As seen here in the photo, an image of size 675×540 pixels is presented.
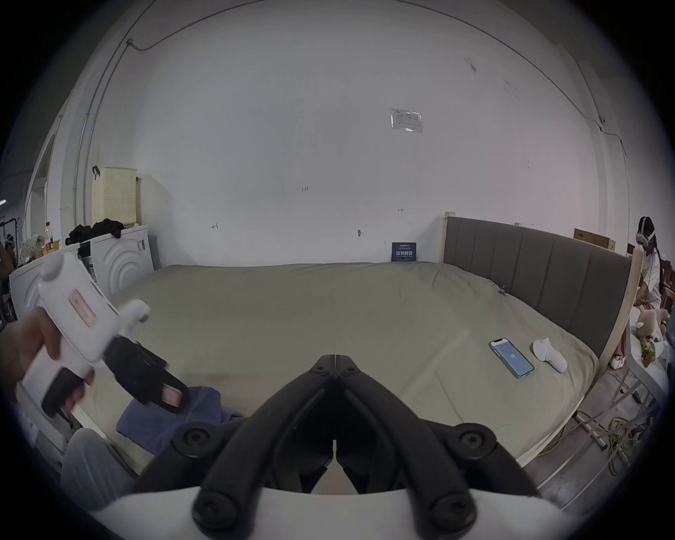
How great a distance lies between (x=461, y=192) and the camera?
46.83 inches

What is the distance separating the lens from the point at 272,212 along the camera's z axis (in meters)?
1.185

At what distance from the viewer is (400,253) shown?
129.6 centimetres

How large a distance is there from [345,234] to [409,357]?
0.943 meters

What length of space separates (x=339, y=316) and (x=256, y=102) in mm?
1430

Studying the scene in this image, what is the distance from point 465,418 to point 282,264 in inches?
48.45

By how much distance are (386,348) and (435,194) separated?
45.71 inches

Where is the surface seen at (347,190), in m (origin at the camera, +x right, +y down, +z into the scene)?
(0.062, -0.495, 1.172)

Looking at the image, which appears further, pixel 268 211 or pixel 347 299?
pixel 268 211

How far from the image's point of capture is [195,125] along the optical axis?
37.58 inches

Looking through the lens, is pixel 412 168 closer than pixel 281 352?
No

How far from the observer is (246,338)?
47.7cm

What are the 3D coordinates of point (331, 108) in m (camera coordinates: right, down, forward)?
(-0.040, -1.035, 1.009)

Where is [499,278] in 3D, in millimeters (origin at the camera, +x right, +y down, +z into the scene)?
(708, 36, 691)

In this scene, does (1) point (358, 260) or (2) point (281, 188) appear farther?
(1) point (358, 260)

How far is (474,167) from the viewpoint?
113.6 cm

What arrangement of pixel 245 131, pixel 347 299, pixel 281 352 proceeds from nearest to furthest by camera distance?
pixel 281 352 → pixel 347 299 → pixel 245 131

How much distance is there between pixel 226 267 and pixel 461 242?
1.427 meters

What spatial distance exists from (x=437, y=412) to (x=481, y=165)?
1649 mm

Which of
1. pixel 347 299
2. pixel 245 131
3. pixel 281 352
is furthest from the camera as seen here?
pixel 245 131

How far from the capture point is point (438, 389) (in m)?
0.317

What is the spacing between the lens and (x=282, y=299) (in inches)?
27.92

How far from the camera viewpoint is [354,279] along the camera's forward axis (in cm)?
92.0
